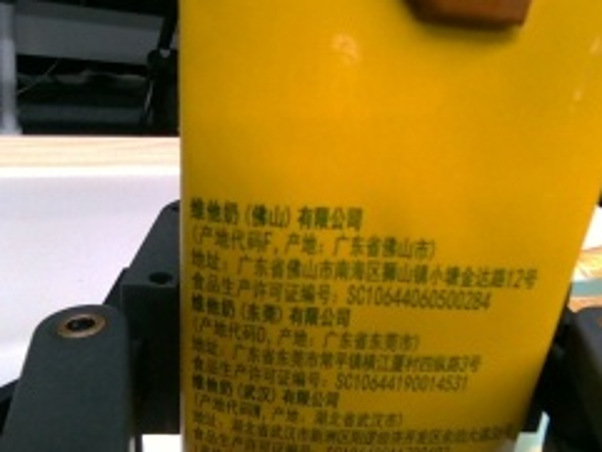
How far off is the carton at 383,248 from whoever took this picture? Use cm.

about 6.5 cm

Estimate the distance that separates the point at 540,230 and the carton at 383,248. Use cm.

about 2.0 cm

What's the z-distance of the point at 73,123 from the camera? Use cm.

about 165.6 cm

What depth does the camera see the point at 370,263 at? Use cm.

about 6.5 cm

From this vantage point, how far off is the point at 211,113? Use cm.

about 6.2 cm

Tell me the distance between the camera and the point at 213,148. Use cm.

about 6.3 cm

